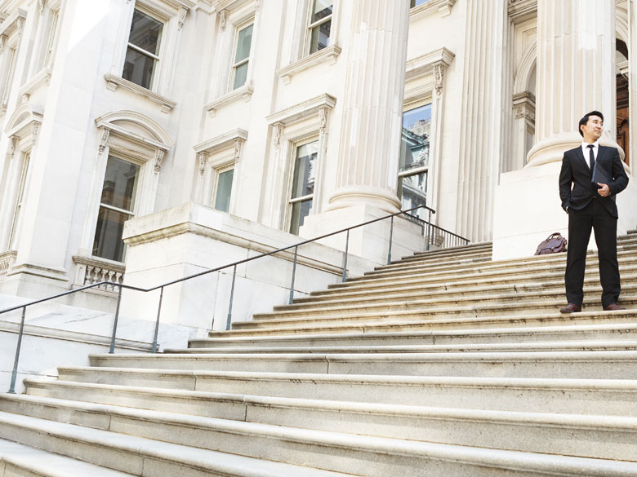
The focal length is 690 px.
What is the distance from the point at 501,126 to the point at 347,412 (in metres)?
11.4

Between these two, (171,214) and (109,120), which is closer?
(171,214)

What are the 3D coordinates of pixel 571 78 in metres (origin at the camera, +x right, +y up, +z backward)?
(3.57, 2.26, -9.54)

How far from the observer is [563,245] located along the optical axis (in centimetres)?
840

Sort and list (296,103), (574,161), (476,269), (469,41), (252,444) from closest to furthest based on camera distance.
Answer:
(252,444)
(574,161)
(476,269)
(469,41)
(296,103)

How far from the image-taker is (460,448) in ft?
11.6

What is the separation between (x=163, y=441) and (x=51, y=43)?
19.3m

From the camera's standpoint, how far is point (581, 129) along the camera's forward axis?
229 inches

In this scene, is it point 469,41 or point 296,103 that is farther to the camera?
point 296,103

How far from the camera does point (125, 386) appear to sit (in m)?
6.74

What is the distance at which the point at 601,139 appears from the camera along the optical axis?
902 centimetres

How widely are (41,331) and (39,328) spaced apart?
4cm

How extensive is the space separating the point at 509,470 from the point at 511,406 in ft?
2.64

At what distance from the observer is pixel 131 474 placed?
4634 millimetres

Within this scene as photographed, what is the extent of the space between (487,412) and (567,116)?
6.76 m

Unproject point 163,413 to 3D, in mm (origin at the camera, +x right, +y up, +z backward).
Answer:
(-1167, -1332, -5367)

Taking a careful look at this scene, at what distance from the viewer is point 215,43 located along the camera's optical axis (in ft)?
71.8

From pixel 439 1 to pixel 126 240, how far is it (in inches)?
375

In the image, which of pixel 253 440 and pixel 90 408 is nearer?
pixel 253 440

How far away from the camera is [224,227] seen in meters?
9.46

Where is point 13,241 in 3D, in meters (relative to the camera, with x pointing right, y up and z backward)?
(-8.00, -0.09, -18.96)

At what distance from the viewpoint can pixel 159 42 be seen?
21335mm

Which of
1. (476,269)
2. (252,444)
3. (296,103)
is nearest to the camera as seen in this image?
(252,444)
